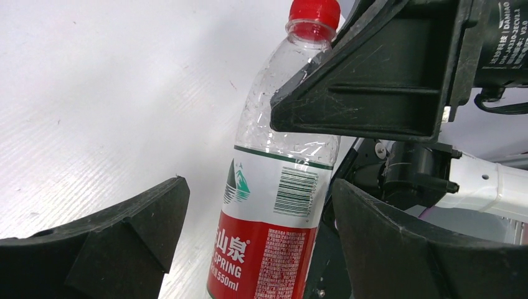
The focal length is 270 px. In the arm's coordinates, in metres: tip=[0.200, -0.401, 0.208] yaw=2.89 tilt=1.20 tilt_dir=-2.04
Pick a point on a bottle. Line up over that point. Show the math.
Bottle: pixel (279, 175)
Going straight down, the gripper lands at: (259, 182)
Gap right in the image ≈ 0.005 m
Gap up in the image ≈ 0.002 m
Image right, in the arm's axes = (cos(yaw), sin(yaw)) = (cos(2.89), sin(2.89)) = (-0.969, 0.249)
Image up, in the arm's axes = (-sin(yaw), cos(yaw)) = (-0.249, -0.969)
Move = gap right × image right + gap up × image up = 0.005 × (-0.969, 0.249) + 0.002 × (-0.249, -0.969) = (-0.005, -0.001) m
Goal = tip + move = (0.200, -0.401) + (-0.005, -0.001) = (0.195, -0.402) m
Length of the move = √((-0.005)² + (-0.001)²) = 0.005 m
Lined up before the move (within 0.02 m)? 0.005 < 0.02, so yes
